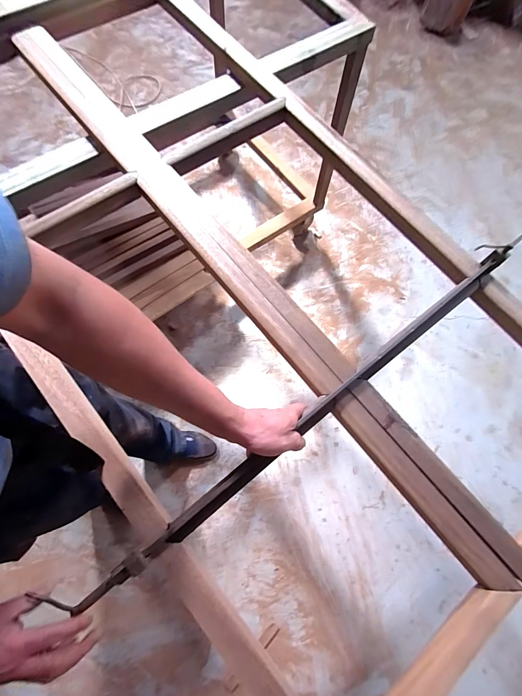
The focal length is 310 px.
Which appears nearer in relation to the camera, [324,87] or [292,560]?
[292,560]

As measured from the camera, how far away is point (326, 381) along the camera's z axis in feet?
1.529

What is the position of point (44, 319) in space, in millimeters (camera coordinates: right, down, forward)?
(-181, -19, 267)

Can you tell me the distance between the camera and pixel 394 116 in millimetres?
1804

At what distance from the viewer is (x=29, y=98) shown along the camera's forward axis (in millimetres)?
1703

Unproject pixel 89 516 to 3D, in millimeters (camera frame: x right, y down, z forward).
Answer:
(-598, 603, 1019)

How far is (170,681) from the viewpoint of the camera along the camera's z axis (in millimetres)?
811

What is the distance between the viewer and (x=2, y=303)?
22.7 cm

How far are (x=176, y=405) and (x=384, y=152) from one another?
189.2 centimetres

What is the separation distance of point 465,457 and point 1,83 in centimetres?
266.6

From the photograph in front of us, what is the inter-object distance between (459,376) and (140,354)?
4.419 ft

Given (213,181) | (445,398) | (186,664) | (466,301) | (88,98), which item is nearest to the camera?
(88,98)

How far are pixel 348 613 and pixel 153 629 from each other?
2.106 feet

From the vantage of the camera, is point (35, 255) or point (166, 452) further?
point (166, 452)

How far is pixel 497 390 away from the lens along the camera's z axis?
1222mm

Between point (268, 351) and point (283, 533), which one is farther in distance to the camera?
point (268, 351)

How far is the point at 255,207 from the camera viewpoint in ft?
5.141

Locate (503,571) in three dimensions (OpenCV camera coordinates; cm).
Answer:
(33.0, 30.9, 36.7)

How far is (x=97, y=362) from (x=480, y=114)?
7.957 feet

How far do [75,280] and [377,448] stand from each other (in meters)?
0.424

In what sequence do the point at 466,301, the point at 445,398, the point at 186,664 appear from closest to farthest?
the point at 186,664, the point at 445,398, the point at 466,301

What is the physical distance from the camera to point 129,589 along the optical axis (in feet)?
3.090

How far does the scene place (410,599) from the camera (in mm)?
926
